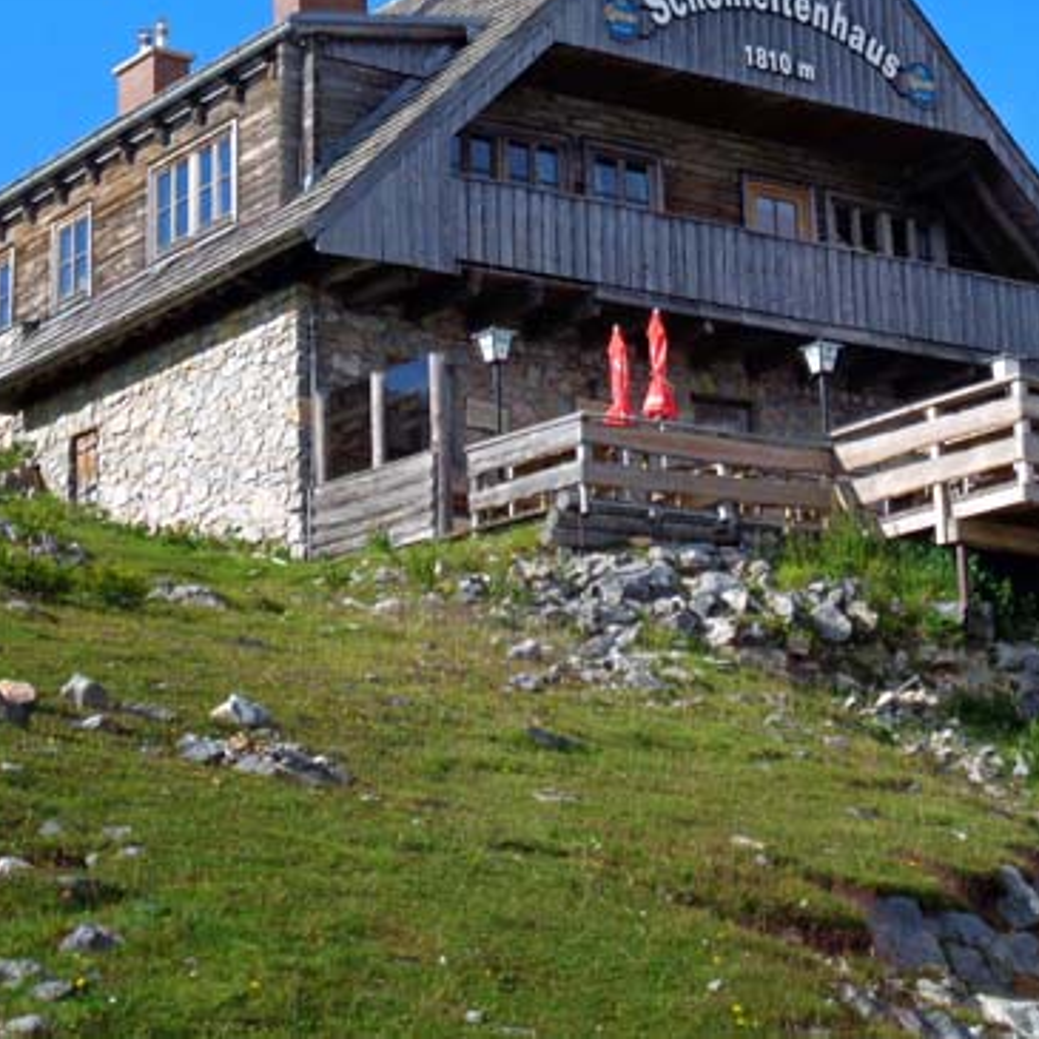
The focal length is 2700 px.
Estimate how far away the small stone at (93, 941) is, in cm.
1339.1
